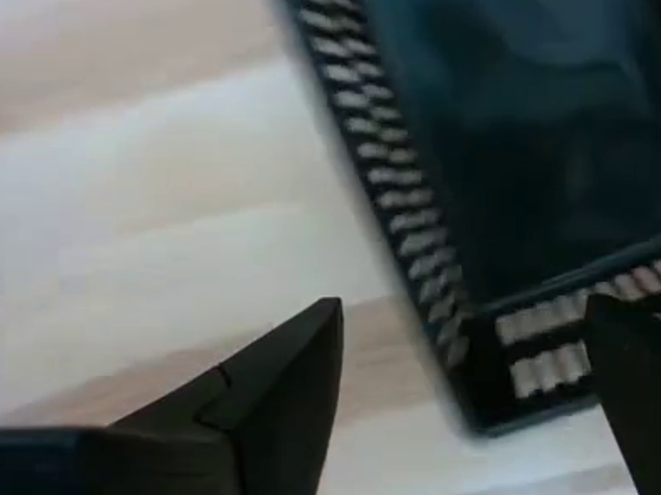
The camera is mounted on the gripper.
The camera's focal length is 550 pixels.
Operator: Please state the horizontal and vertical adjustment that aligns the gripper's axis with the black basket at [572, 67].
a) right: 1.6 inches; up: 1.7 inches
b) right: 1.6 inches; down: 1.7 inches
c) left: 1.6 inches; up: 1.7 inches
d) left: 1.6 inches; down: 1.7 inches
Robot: a)
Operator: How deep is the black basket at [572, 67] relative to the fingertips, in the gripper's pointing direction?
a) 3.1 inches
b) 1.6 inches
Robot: a)
